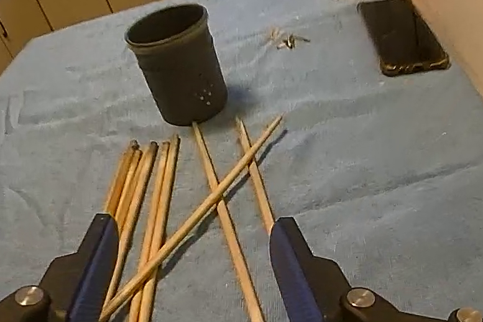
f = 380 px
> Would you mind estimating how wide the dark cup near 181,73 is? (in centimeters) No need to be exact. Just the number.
7
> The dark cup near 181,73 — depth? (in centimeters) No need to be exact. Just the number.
35
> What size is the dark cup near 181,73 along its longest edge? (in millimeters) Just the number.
121
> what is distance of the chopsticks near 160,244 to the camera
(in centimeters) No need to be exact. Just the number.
28
